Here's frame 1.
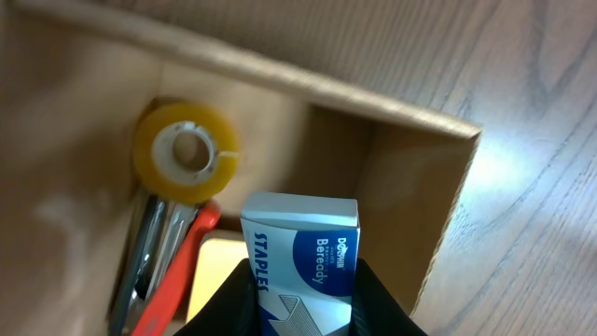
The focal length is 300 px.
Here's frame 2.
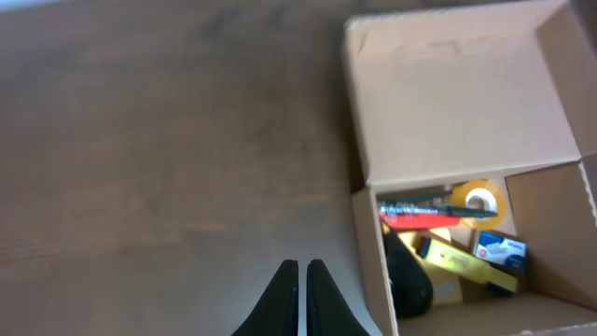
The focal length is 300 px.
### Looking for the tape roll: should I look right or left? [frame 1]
left

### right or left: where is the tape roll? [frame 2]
right

